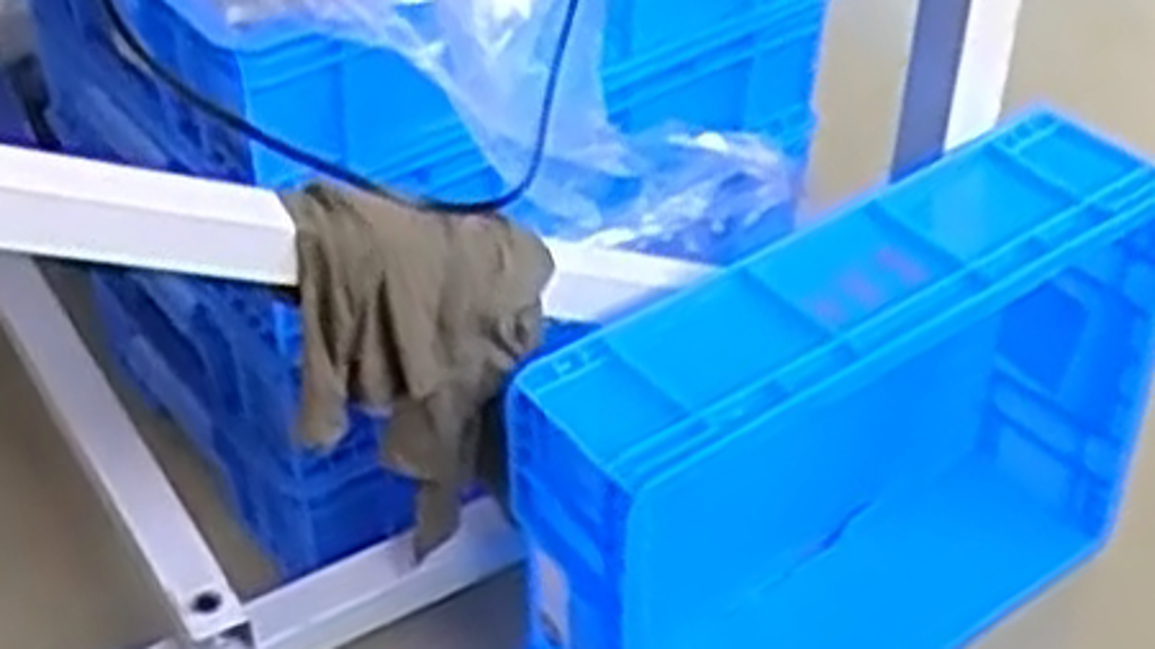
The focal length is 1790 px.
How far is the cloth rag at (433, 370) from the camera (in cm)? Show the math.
Opposite edges: (417, 205), (417, 558)
Real span ≈ 17.8 cm
Apparent span = 558 − 205 = 353 px
Depth = focal length × real span / apparent span = 1790 × 17.8 / 353 = 90.3 cm
